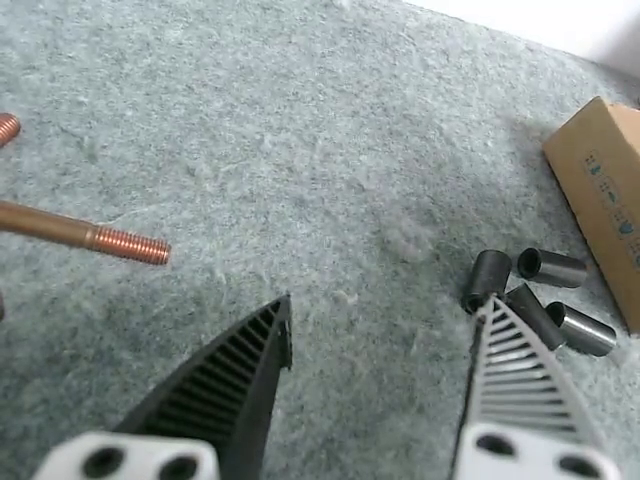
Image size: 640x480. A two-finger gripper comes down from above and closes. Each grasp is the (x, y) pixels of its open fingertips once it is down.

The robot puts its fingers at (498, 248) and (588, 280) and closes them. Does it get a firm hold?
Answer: Yes

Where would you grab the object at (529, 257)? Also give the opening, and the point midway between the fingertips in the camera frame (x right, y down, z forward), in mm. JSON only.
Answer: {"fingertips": [[507, 263], [585, 286]], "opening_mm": 56, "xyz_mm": [130, 20, 260]}

